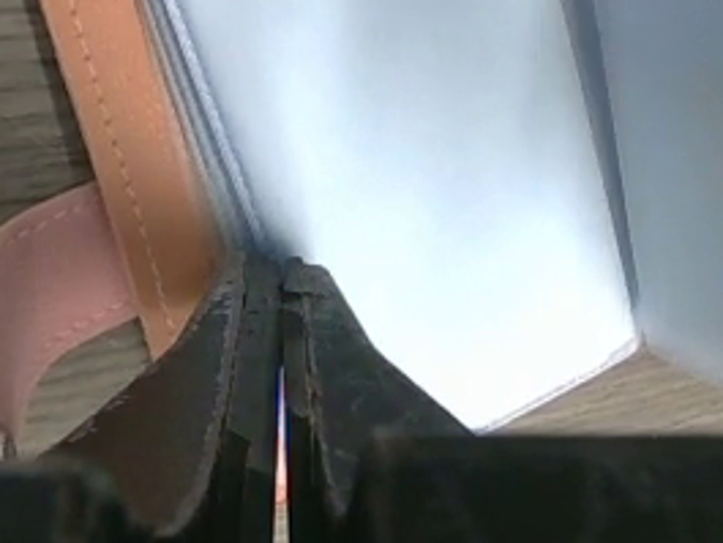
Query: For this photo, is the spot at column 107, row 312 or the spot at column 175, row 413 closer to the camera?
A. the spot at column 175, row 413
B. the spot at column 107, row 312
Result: A.
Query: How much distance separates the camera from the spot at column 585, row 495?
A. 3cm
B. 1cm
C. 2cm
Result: A.
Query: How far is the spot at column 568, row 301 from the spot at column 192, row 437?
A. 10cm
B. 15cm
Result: A.
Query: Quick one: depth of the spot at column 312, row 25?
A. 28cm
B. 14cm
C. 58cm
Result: B.
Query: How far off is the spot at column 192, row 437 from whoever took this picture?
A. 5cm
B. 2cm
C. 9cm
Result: C.
